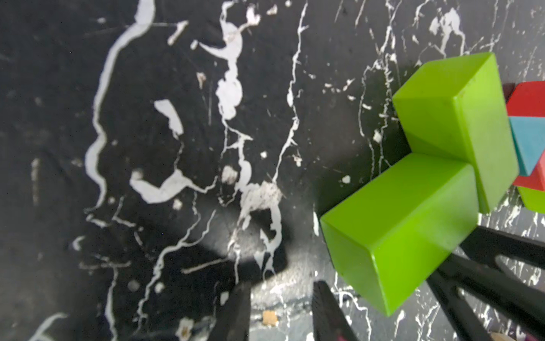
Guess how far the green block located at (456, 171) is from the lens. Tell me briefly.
97 mm, roughly.
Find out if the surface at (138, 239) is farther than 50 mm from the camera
yep
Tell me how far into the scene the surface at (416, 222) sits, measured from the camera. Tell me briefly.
The depth is 89 mm.
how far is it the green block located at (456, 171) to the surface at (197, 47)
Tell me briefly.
Close to 103 mm.
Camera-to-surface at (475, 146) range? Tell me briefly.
It's about 97 mm away.
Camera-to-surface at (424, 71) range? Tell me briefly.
About 113 mm.
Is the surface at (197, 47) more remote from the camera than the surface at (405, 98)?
nope
